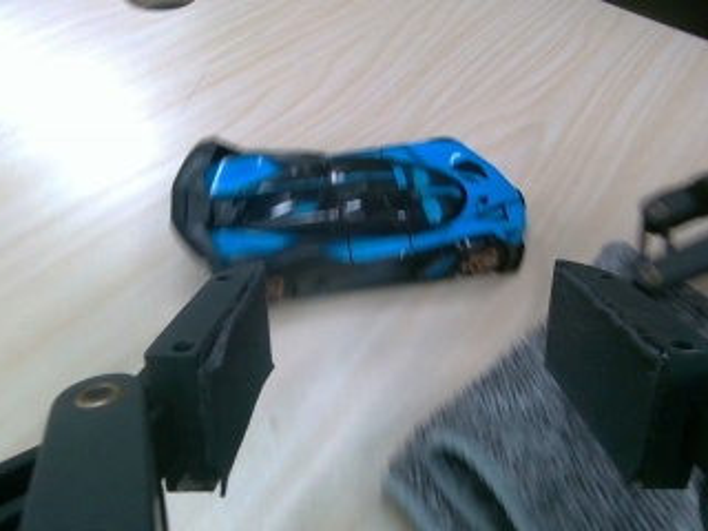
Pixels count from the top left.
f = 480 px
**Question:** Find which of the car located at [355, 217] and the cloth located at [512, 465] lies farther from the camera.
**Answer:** the car

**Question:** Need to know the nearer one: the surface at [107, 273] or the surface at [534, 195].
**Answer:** the surface at [107, 273]

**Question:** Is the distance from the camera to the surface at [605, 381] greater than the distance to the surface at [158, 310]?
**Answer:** no

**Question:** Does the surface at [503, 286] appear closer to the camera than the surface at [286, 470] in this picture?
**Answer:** no

